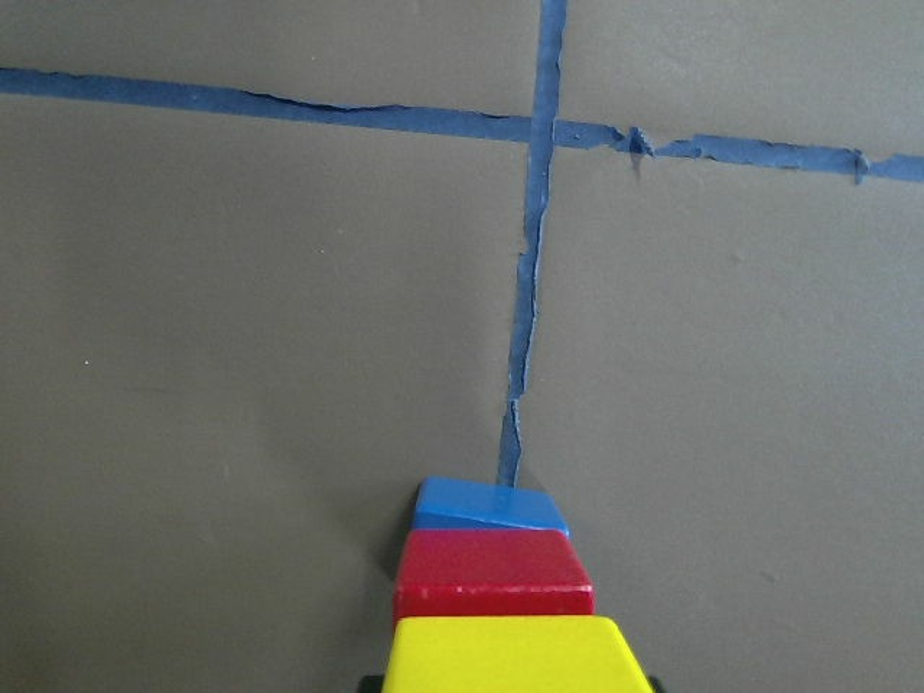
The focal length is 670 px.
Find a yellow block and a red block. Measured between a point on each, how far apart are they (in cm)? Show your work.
Yellow block: pixel (454, 653), depth ≈ 13.5 cm
Red block: pixel (456, 571), depth ≈ 17.2 cm
Offset across the image ≈ 0.5 cm
Depth offset = 17.2 - 13.5 = 3.7 cm
Total distance = sqrt(offset across the image^2 + depth offset^2) = sqrt(0.5^2 + 3.7^2) = 3.7 cm
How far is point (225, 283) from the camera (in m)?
0.261
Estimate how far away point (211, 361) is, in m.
0.262
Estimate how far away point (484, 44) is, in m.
0.260
